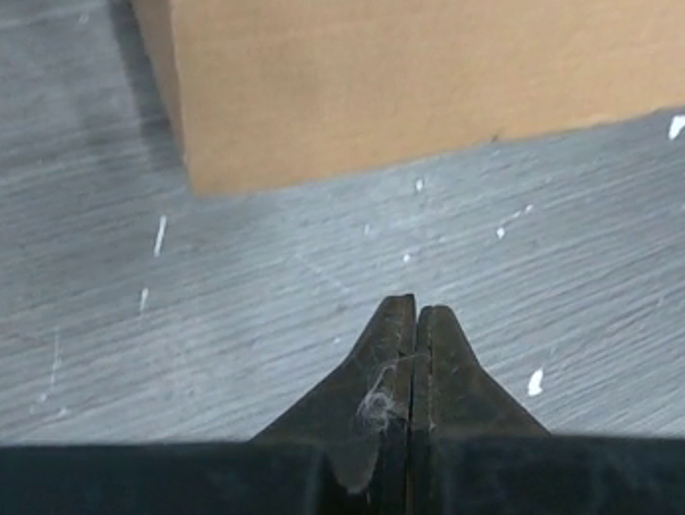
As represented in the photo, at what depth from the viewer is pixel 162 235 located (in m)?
0.211

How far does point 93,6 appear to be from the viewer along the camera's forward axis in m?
0.193

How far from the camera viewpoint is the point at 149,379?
218 mm

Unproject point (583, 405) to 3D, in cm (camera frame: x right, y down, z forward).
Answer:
(8.8, 5.4, 27.7)

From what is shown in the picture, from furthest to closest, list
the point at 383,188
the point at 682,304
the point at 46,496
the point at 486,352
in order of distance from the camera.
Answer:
the point at 682,304
the point at 486,352
the point at 383,188
the point at 46,496

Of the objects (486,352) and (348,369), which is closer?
(348,369)

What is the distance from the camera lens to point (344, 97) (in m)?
0.167

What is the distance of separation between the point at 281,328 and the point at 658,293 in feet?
0.477

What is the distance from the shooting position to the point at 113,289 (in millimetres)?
209

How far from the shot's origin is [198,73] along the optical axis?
0.501 feet

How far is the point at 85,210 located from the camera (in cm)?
20.3

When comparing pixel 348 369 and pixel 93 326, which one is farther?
pixel 93 326

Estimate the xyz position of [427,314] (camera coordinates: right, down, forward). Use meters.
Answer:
(0.015, 0.010, 0.136)

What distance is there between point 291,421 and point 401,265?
5.95 inches

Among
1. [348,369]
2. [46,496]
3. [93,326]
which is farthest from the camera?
[93,326]

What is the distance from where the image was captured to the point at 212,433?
0.747 ft

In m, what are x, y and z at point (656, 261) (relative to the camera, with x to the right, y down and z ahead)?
(0.116, 0.002, 0.277)

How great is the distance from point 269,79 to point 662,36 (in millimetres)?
104

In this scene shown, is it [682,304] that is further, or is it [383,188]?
[682,304]

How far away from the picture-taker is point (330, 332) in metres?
0.235

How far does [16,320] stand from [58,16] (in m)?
0.076

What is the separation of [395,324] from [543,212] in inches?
5.56

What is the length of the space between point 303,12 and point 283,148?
0.030 metres
